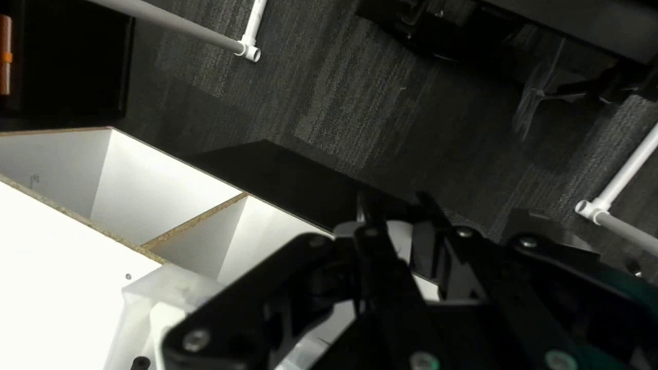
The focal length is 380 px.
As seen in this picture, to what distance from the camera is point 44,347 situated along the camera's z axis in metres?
0.47

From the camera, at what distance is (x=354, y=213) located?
2.838ft

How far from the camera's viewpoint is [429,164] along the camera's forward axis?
1.10 metres

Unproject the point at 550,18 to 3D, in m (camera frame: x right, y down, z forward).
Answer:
(0.198, -0.152, 0.340)

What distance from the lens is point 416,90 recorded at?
1.07 meters

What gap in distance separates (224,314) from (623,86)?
0.41 metres

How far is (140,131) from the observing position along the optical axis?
1.27 metres

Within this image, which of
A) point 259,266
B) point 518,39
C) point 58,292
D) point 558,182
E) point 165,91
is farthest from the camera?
point 165,91

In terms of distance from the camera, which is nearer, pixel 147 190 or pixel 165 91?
pixel 147 190

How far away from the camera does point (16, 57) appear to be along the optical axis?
885mm

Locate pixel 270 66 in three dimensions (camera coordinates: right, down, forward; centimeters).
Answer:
(-18.1, -36.4, 113.8)

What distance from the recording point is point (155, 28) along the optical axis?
3.889 feet

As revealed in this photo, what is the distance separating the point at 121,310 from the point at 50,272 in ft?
0.93

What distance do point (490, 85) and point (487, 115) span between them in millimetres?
81

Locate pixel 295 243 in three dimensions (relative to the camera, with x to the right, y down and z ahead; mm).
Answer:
(-11, 18, 119)

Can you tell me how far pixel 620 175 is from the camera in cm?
99.7

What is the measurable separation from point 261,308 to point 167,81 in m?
1.28

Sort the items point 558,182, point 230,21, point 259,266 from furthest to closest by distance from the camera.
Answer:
point 230,21 > point 558,182 > point 259,266

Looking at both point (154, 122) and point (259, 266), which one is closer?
point (259, 266)

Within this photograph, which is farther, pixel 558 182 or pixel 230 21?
pixel 230 21

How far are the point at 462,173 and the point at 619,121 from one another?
1.354ft

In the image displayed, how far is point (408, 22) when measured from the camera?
0.42 metres

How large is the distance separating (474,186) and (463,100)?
24.6cm
